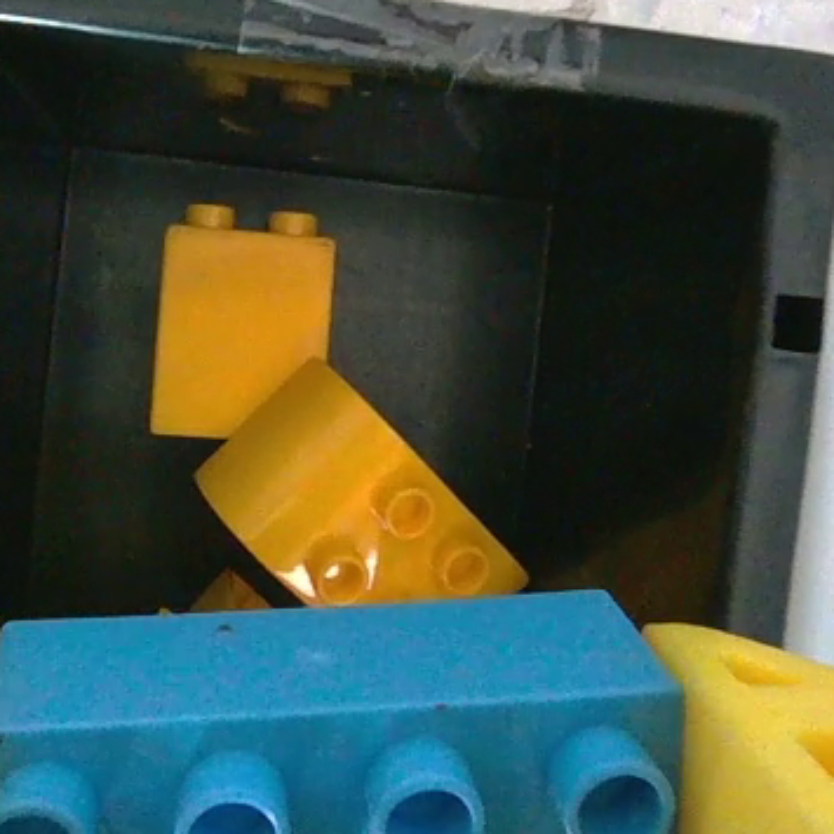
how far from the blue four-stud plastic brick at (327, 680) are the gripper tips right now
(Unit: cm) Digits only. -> 1.8
